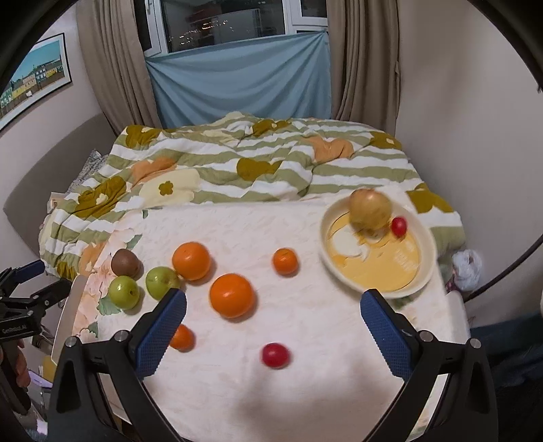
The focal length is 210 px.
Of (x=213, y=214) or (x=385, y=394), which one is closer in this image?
(x=385, y=394)

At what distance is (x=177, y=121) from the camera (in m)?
1.370

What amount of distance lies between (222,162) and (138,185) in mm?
401

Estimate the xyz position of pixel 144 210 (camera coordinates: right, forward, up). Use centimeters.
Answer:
(-30.0, 42.4, 5.2)

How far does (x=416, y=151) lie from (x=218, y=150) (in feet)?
3.462

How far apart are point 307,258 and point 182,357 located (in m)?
0.230

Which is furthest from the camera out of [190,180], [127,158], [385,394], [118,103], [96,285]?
[118,103]

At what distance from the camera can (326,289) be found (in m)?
0.272

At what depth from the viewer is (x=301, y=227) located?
0.349 m

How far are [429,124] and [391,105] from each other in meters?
0.378

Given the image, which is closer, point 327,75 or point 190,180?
point 190,180

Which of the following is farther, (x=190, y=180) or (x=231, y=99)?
(x=231, y=99)

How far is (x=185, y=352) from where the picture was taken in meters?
0.225

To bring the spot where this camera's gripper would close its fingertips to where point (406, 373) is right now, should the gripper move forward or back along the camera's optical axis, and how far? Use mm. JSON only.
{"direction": "back", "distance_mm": 76}

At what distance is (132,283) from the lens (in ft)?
0.868

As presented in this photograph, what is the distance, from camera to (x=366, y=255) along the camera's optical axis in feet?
0.966

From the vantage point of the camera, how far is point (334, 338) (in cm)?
22.6

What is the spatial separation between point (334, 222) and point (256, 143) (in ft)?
2.647

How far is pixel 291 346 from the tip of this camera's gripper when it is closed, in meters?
0.142

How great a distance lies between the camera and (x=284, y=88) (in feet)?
3.980

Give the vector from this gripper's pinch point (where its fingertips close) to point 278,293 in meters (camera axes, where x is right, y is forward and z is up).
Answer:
(0.007, 0.146, -0.046)

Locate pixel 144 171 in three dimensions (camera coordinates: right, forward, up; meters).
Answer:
(-0.604, 0.820, 0.288)

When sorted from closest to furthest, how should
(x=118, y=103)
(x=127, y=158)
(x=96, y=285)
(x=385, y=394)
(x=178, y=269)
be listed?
(x=385, y=394), (x=178, y=269), (x=96, y=285), (x=127, y=158), (x=118, y=103)

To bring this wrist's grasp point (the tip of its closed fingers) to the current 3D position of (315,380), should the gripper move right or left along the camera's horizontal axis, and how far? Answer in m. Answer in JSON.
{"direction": "right", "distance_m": 0.049}

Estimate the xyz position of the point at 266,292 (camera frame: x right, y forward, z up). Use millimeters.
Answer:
(-8, 278, -83)

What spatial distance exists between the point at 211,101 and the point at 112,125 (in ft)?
2.756

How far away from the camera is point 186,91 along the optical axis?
1196mm
